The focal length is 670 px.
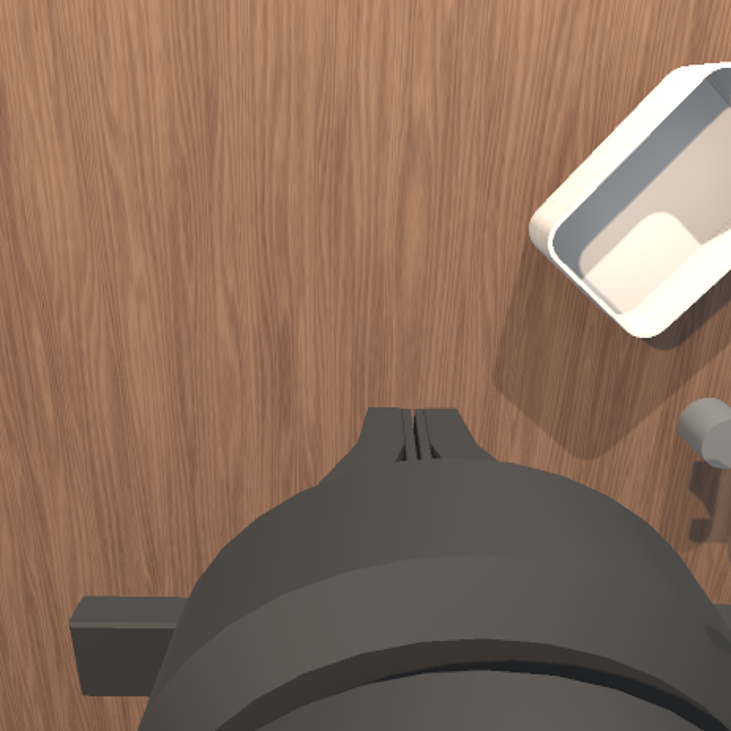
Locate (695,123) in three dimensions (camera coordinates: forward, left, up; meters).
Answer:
(0.403, -0.199, 0.146)

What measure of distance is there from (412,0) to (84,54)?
190 millimetres

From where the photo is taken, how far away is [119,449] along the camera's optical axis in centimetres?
47.6

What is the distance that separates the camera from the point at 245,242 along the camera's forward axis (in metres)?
0.424

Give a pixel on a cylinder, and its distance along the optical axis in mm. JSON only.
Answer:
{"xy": [717, 433], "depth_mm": 446}

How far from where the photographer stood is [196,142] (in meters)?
0.402

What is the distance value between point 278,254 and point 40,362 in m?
0.178

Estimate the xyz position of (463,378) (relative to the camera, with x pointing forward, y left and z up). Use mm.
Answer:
(463, -67, -9)

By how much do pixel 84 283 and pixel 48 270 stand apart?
0.023 m

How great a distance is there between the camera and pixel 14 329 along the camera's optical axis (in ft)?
1.447

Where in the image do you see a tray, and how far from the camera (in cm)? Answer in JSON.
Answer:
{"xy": [674, 196], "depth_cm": 41.9}

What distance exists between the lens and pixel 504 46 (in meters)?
0.387

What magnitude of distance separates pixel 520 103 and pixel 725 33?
123 mm

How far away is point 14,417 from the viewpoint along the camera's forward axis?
0.464 metres

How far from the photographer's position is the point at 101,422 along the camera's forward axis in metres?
0.468

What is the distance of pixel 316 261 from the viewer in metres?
0.430
